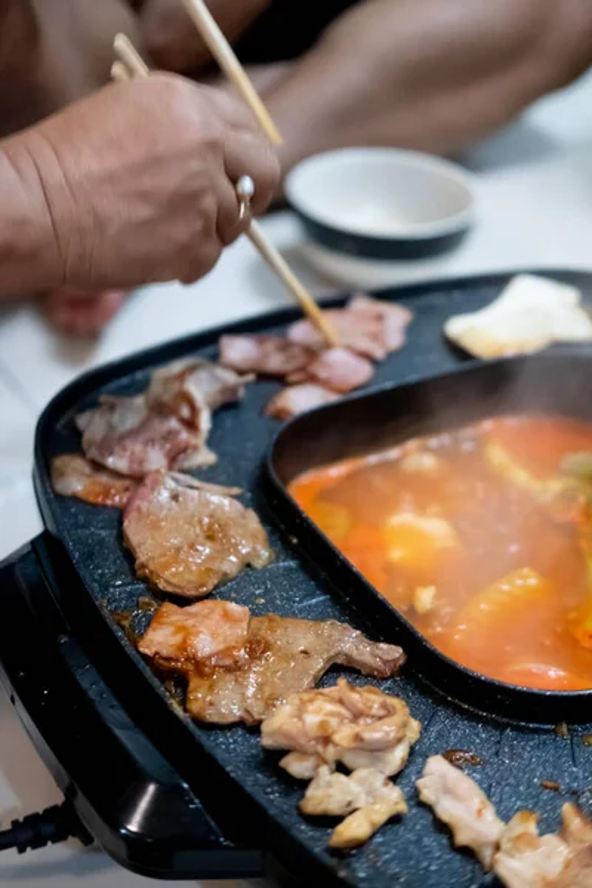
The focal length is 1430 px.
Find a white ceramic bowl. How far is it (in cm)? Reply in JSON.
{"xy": [379, 209], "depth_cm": 90.2}
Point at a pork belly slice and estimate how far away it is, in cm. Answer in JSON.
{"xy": [255, 657], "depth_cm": 55.0}
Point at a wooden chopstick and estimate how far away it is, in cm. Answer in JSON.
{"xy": [253, 230], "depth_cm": 66.1}
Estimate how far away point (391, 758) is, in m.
0.519
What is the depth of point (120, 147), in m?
0.570
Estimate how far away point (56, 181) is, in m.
0.559
